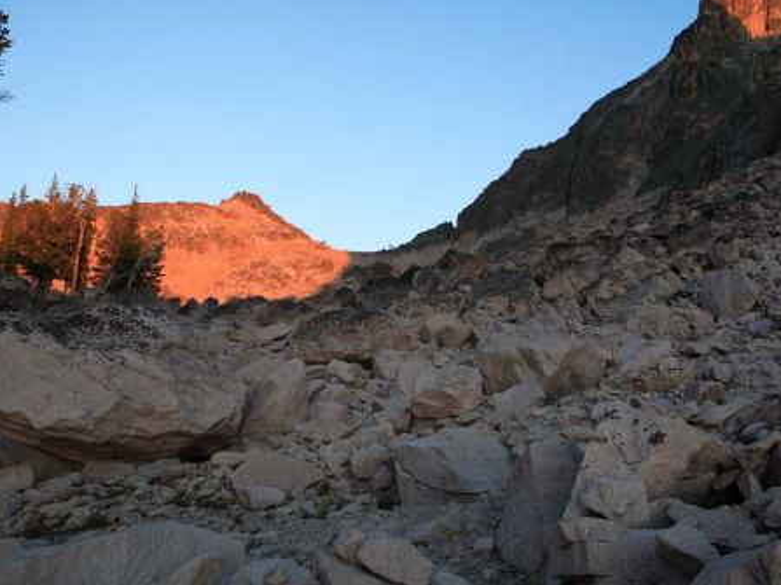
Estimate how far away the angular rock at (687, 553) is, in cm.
343.4
